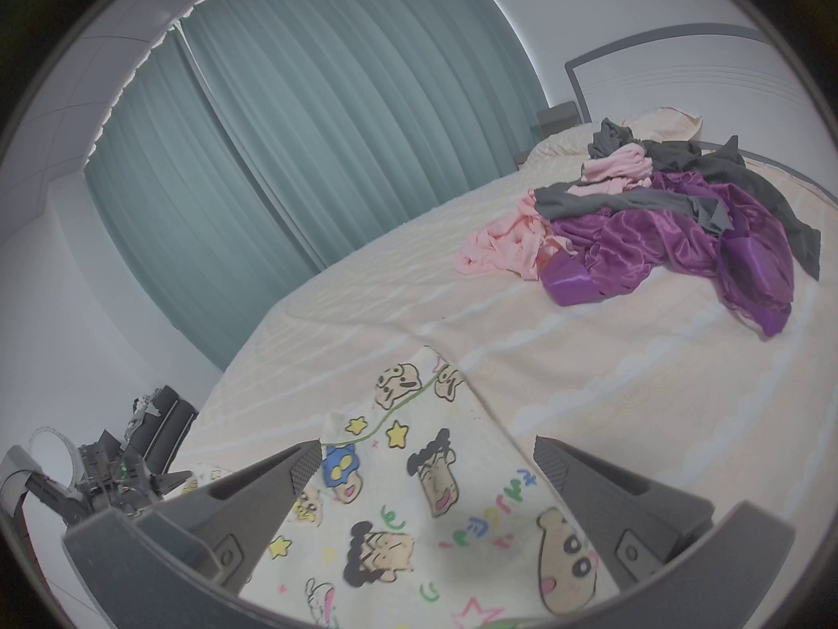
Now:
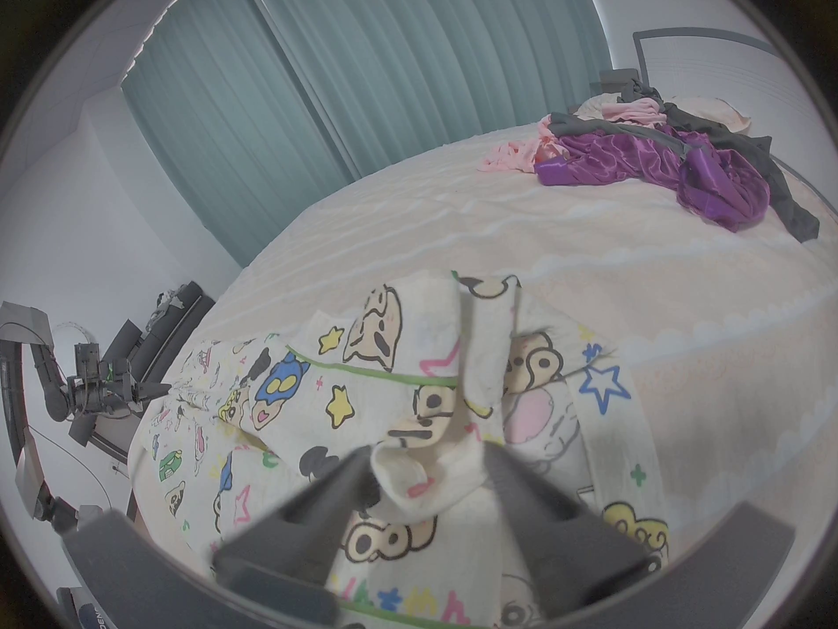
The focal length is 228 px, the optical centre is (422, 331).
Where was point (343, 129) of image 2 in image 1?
[300, 218]
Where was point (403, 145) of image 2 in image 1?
[362, 226]
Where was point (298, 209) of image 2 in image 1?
[266, 304]
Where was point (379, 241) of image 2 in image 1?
[361, 417]
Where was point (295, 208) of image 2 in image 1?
[263, 302]
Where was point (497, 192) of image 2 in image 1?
[502, 325]
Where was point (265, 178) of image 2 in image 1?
[228, 274]
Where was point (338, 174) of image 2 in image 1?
[301, 264]
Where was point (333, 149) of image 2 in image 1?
[293, 240]
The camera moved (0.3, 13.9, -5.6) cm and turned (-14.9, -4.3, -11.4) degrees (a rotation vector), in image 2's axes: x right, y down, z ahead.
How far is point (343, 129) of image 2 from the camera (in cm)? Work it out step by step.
Same point in image 1: (300, 218)
Lens distortion: too large to triangulate
Depth by eye ≈ 106.2 cm
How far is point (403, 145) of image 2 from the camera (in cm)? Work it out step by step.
Same point in image 1: (362, 226)
Lens distortion: too large to triangulate
Depth by eye ≈ 114.8 cm
